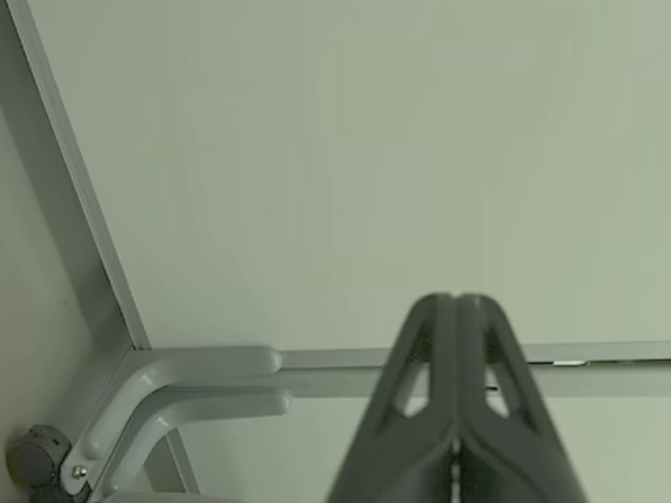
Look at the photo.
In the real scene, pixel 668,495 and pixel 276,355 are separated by 55.0 cm, point to point.
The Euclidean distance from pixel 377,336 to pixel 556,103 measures 34.2 cm.
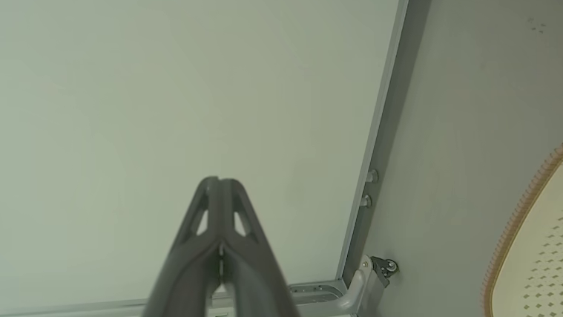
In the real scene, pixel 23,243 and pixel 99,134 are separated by 39.9 cm, point to point.
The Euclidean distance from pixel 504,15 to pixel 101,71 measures 69.8 cm.
